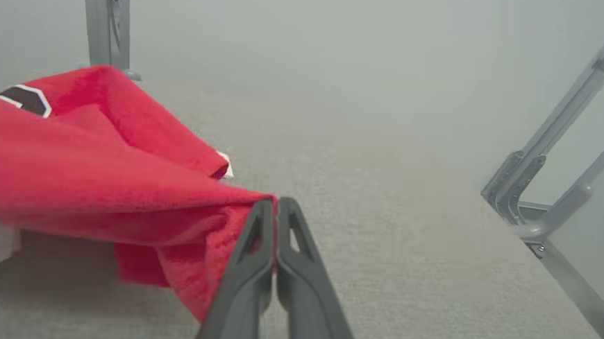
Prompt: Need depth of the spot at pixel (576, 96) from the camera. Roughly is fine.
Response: 83 cm

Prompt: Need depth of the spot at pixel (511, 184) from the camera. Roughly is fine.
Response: 96 cm

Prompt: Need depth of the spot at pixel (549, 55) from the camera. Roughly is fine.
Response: 76 cm

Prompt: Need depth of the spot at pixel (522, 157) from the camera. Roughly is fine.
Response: 92 cm

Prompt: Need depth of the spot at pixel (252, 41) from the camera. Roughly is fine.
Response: 65 cm

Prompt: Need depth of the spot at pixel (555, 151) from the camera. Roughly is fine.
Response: 92 cm

